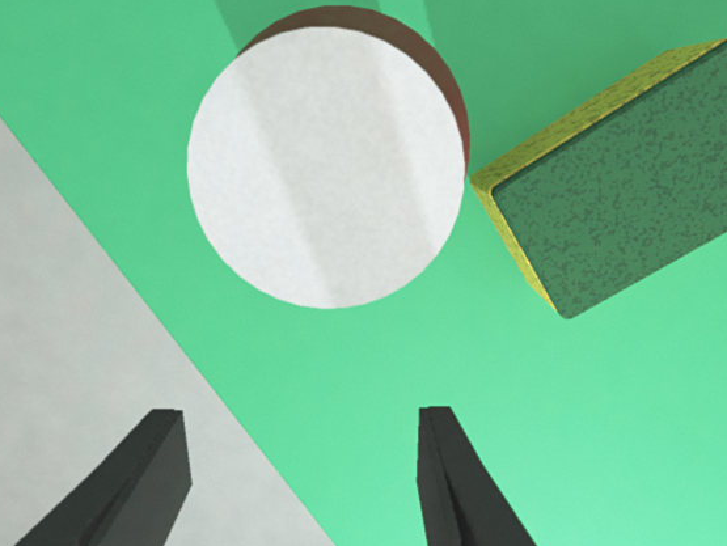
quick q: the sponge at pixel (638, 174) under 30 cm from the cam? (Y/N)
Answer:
Y
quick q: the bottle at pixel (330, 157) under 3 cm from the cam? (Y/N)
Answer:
N
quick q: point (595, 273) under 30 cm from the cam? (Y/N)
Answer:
Y
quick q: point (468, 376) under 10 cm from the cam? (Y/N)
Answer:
N
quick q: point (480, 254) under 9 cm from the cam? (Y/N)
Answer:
N
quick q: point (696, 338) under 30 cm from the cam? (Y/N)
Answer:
Y
